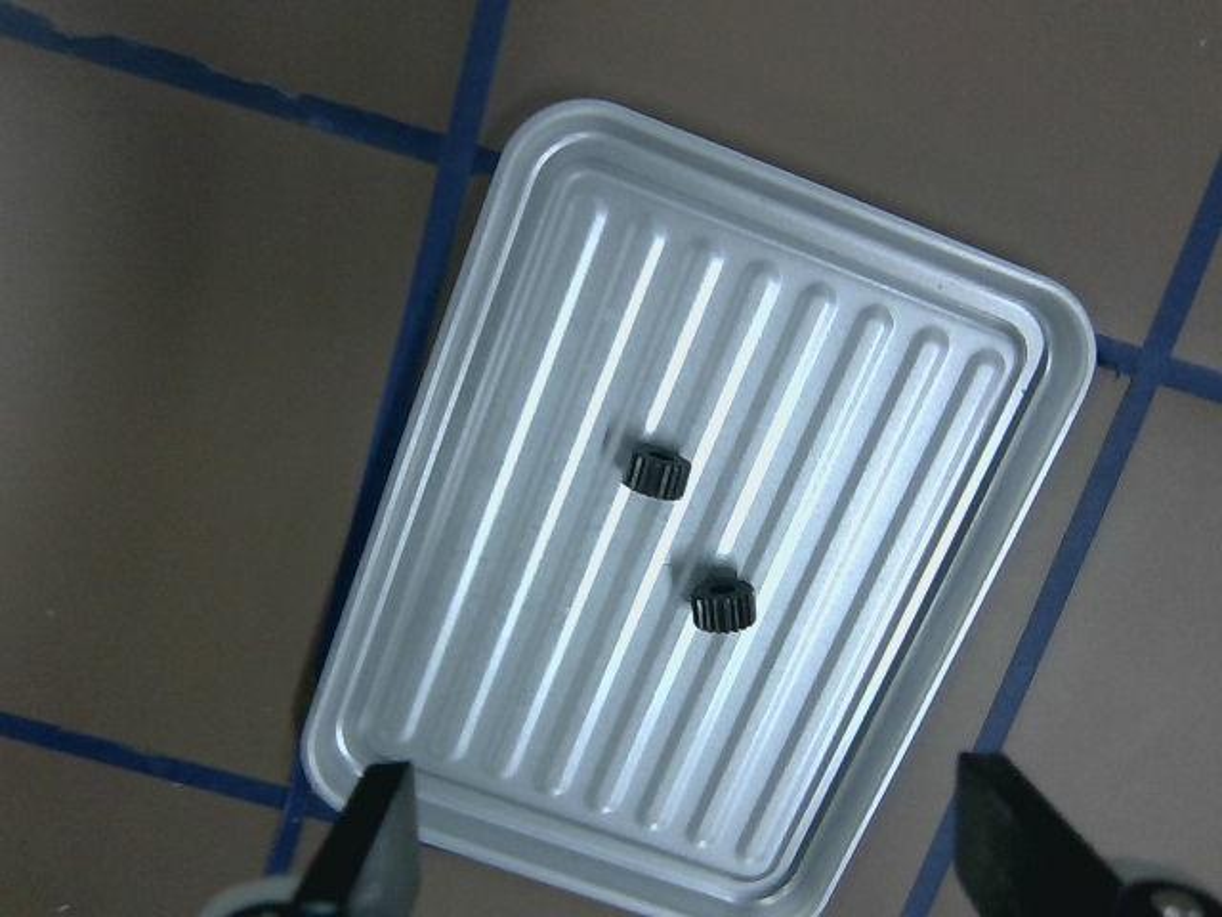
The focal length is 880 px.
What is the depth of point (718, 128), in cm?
27.8
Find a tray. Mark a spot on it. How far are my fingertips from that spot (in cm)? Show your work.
Where the fingertips would meet: pixel (682, 784), depth ≈ 16.0 cm
Tray: pixel (841, 346), depth ≈ 29.1 cm
Ahead = object depth - fingertip depth = 29.1 - 16.0 = 13.1 cm
Right of the fingertips ≈ 6.1 cm
Down from the fingertips ≈ -9.5 cm
Distance = sqrt(ahead^2 + right^2 + down^2) = sqrt(13.1^2 + 6.1^2 + (-9.5)^2) = 17.3 cm
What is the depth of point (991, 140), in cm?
27.9
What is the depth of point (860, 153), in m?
0.280
